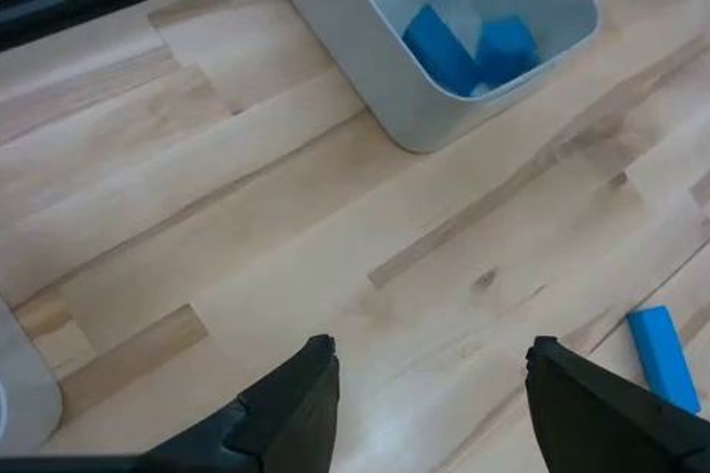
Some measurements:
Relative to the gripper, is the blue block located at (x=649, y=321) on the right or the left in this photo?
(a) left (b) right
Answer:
(b)
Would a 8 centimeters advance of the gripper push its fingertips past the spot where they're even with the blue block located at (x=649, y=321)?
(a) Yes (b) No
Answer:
(b)
